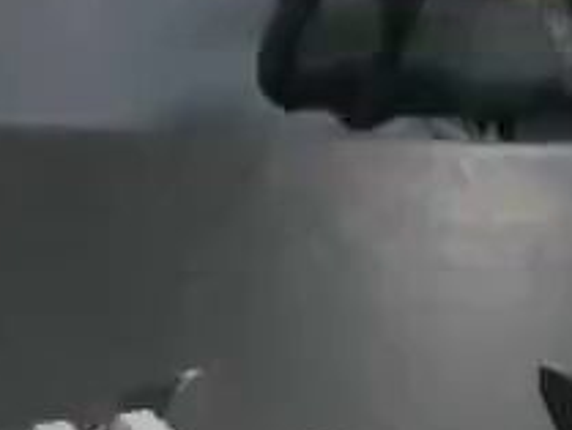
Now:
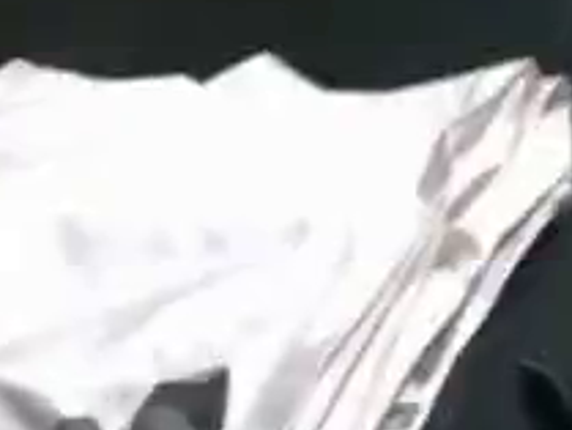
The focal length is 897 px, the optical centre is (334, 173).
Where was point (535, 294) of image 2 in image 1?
out of view
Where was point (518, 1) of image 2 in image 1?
out of view
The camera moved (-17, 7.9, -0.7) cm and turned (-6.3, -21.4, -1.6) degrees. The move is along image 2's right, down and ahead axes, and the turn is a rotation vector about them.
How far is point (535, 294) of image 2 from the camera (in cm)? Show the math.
In image 1: out of view, so can't triangulate
Estimated depth ≈ 28.4 cm
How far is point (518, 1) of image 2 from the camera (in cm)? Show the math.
In image 1: out of view, so can't triangulate
Estimated depth ≈ 47.8 cm
